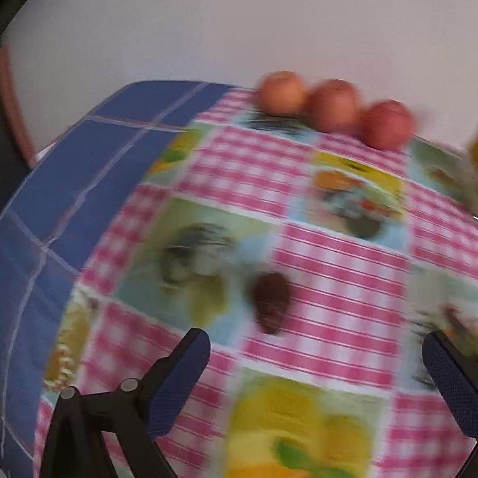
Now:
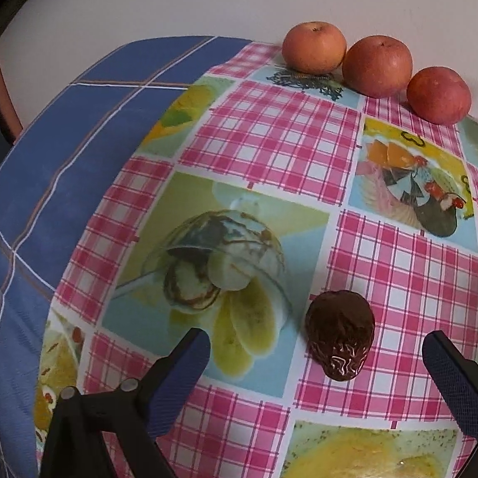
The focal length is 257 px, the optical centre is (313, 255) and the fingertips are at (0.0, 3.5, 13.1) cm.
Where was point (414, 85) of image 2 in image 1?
[367, 118]
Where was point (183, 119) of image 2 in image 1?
[177, 157]
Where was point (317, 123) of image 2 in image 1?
[275, 159]
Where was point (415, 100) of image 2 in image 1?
[366, 131]
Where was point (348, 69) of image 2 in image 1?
[309, 111]
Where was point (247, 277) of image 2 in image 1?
[214, 266]
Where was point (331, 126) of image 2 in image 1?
[286, 160]
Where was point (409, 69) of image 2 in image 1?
[356, 106]
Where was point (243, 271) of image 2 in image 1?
[212, 262]
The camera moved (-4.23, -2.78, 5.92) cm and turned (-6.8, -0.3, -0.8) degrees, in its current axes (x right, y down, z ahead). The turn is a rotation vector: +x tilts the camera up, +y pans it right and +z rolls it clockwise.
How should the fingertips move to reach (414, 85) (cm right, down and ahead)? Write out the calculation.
In image 1: (367, 118)
Lens distortion: too large to triangulate
Depth: about 21.8 cm
Right of the camera: about 11.0 cm
Down from the camera: about -18.4 cm
From the fingertips = (right, down, depth) - fingertips = (11.0, -18.4, 21.8) - (0.0, 3.5, 13.1) = (11.0, -21.9, 8.7) cm
Is that point where the fingertips would close? no
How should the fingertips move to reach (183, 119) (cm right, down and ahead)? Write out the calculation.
In image 1: (177, 157)
Lens distortion: too large to triangulate
Depth: about 17.4 cm
Right of the camera: about -10.9 cm
Down from the camera: about -11.4 cm
From the fingertips = (right, down, depth) - fingertips = (-10.9, -11.4, 17.4) - (0.0, 3.5, 13.1) = (-10.9, -14.9, 4.3) cm
Is that point where the fingertips would close? no
